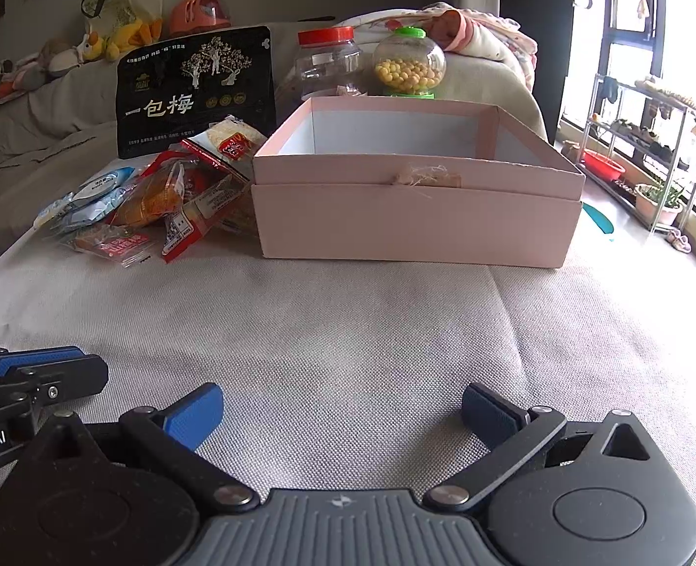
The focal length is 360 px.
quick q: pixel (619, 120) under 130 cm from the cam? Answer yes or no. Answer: No
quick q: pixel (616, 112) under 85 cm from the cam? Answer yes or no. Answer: No
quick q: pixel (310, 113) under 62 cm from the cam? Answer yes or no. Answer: Yes
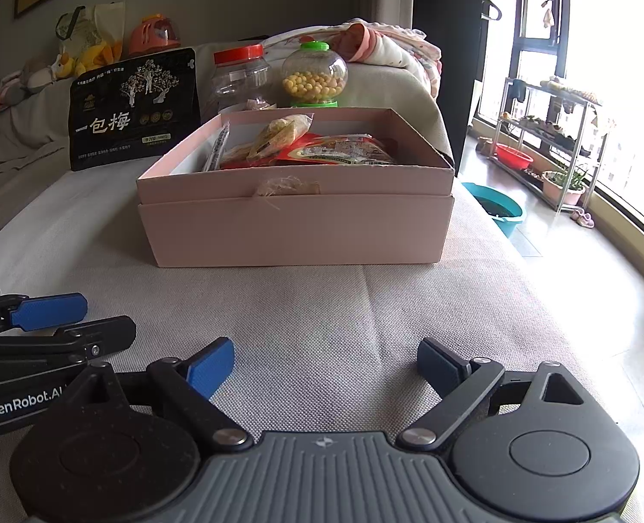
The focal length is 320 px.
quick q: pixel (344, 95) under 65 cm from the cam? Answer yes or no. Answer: Yes
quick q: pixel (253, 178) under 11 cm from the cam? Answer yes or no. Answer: No
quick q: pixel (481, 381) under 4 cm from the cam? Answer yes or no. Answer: No
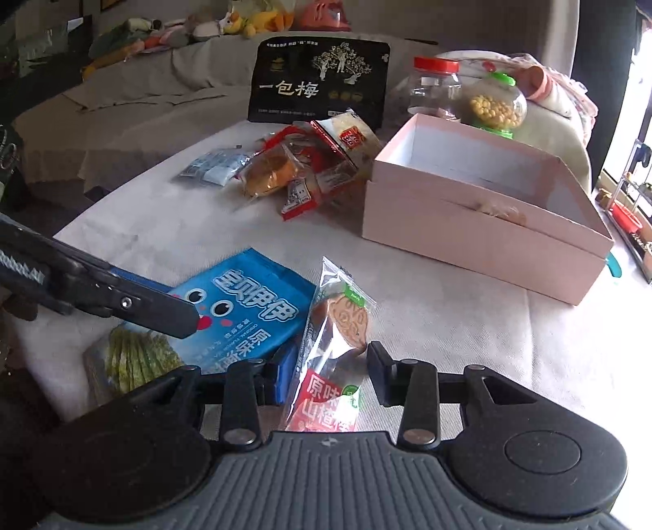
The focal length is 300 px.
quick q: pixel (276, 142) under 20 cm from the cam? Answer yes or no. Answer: No
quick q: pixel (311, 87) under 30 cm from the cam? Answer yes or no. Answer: No
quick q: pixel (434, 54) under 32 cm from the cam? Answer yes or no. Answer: No
